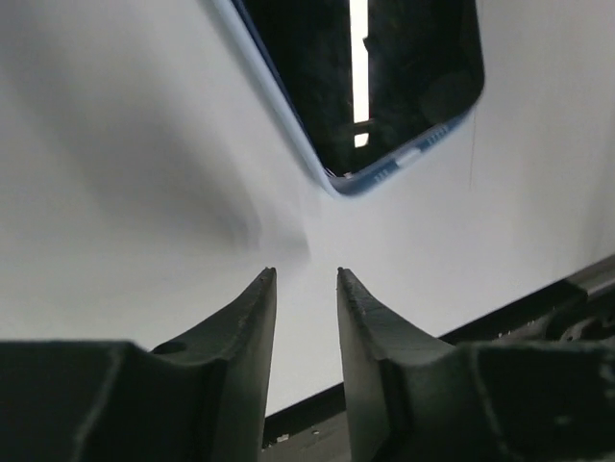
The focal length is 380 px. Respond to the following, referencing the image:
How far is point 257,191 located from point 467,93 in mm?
92

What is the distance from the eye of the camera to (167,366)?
1.64 inches

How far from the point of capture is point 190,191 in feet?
0.448

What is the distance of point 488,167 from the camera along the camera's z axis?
0.605 feet

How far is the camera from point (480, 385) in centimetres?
3.2

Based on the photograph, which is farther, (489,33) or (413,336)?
(489,33)

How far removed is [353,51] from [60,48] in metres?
0.088

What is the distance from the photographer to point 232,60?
12.3cm

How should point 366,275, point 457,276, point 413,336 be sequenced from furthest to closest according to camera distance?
point 457,276 → point 366,275 → point 413,336

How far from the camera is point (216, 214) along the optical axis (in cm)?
14.4

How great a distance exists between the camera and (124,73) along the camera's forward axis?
11.4 centimetres

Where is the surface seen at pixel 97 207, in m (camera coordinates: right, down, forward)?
(-0.073, -0.009, 0.127)

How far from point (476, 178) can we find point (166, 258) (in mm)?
148

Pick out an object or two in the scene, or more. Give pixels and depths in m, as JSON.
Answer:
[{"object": "table", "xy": [115, 192], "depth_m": 0.128}, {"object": "phone", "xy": [404, 67], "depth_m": 0.133}]

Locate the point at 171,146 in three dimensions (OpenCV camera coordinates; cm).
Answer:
(-4.8, -3.0, 12.8)

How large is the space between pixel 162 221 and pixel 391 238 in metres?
0.103

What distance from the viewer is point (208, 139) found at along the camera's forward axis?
0.429 ft

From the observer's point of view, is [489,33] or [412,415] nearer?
[412,415]
